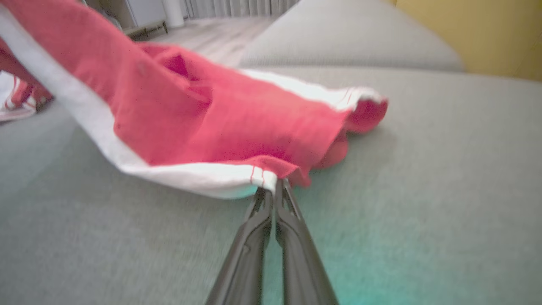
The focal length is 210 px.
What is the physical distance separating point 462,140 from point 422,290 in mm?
137

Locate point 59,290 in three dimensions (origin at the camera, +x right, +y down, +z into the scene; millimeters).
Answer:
(-120, 69, 111)

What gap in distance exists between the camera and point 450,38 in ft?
1.846

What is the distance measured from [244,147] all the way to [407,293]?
114 mm

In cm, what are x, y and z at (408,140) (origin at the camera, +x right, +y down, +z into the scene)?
(11.2, -2.3, 16.9)

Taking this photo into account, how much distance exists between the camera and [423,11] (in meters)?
0.767

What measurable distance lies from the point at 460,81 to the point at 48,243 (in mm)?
439

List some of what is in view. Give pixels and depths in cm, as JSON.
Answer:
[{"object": "garment", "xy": [203, 115], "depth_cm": 14.1}]

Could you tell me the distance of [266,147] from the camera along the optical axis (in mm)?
128

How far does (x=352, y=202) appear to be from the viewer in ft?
0.432

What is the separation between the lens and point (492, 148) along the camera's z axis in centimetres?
16.0

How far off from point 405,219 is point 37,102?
1.424 feet

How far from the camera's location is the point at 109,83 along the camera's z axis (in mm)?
132

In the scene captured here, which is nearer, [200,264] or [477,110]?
[200,264]

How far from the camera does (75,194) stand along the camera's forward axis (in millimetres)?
154

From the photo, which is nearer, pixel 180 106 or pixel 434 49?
pixel 180 106

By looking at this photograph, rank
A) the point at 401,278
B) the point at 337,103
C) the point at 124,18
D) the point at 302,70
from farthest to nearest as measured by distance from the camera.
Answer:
1. the point at 124,18
2. the point at 302,70
3. the point at 337,103
4. the point at 401,278

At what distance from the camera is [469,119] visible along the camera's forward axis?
190 millimetres
